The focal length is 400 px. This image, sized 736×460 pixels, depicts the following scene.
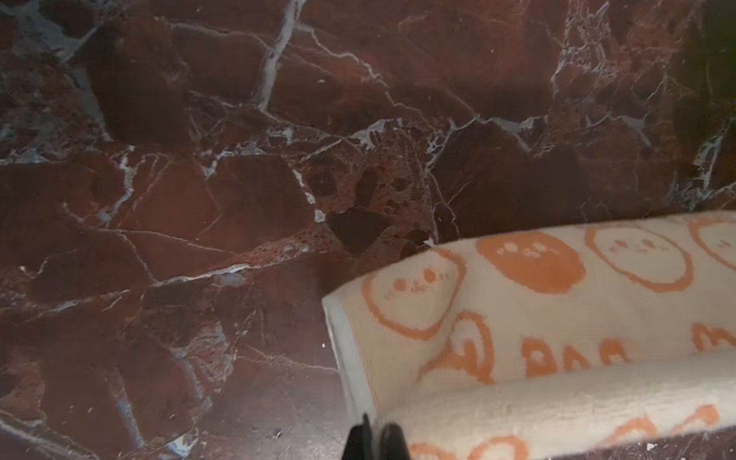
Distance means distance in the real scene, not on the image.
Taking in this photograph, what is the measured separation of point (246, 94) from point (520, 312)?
0.151 m

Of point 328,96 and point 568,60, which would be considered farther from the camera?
point 568,60

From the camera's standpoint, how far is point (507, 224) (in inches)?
8.96

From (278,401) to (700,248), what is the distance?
0.221m

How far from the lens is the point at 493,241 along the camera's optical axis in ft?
0.623

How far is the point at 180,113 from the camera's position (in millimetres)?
184

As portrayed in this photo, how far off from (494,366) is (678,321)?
0.088 m

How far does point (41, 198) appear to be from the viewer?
174 millimetres

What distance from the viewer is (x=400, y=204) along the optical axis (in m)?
0.212

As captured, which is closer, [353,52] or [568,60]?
[353,52]

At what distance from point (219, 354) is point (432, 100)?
162mm

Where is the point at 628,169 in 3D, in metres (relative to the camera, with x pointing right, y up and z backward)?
(0.163, 0.036, -0.245)

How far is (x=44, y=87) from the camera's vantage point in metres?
0.171

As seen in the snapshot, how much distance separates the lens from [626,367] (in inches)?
5.27

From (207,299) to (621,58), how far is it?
0.883 ft

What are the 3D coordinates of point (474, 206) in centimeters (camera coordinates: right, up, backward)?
(6.0, 1.2, -22.2)

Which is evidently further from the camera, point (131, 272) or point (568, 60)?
point (568, 60)

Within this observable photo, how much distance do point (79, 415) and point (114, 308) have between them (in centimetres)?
4.7

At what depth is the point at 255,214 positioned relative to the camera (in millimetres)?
194

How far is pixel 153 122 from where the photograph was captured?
18.1cm

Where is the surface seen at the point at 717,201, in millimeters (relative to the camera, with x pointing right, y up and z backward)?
(239, 19, -265)
